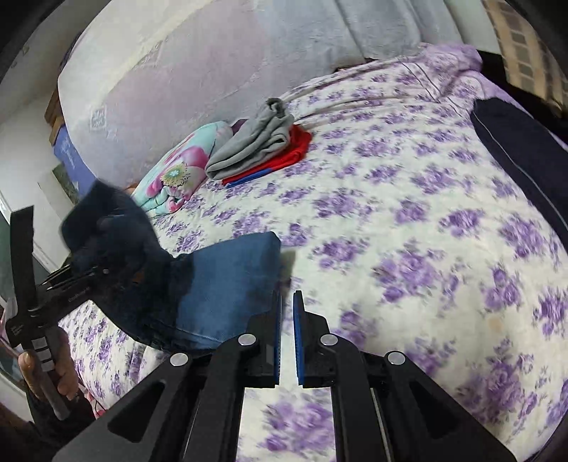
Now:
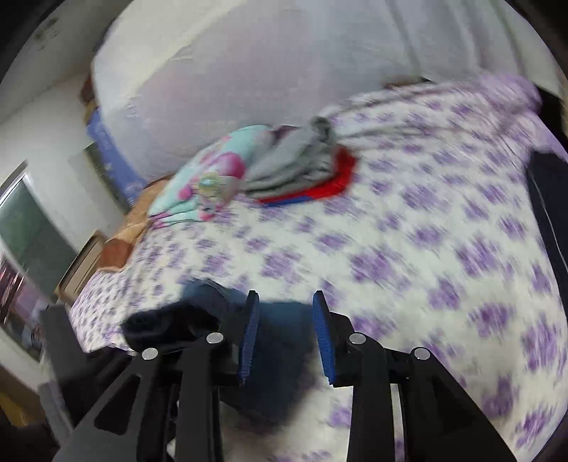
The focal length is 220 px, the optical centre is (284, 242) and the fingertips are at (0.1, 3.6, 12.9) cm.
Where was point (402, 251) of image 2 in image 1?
[362, 188]
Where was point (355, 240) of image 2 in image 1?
[316, 189]
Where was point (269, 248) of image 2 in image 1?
[237, 215]
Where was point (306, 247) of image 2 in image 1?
[271, 204]
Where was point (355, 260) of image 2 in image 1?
[318, 203]
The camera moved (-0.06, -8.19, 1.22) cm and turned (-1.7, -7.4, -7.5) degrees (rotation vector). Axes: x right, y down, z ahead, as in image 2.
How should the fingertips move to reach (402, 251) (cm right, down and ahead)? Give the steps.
Same point in image 1: (362, 188)
Lens distortion: too large to triangulate
Estimated depth ≈ 26.6 cm
Right of the camera ≈ 15.9 cm
Down from the camera ≈ 1.2 cm
Offset = (right, down, depth) - fingertips = (15.9, 1.2, 26.6) - (0.1, 3.6, 12.9) = (15.8, -2.4, 13.7) cm
If I closed now, would that point be between the fingertips? no
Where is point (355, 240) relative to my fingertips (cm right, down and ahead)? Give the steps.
Same point in image 1: (316, 189)
Lens distortion: small
Without the rotation = (316, 189) rotated by (1.7, 7.4, 7.5) degrees = (353, 187)
Parallax in y = 187 - 240 = -53 px
Pixels from centre = 187 - 242 = -55 px
Depth = (focal length × move down - pixels from centre × move ahead) / parallax = (220 × (-8.19) - (-55) × 1.22) / (-53) = (-1801.8 - (-67.1)) / (-53) = -1734.7 / (-53) = 32.7 cm
Right of the camera ≈ 10.9 cm
Down from the camera ≈ -0.2 cm
Offset = (right, down, depth) - fingertips = (10.9, -0.2, 32.7) - (0.1, 3.6, 12.9) = (10.8, -3.8, 19.8) cm
If I closed now, would that point be between the fingertips? no
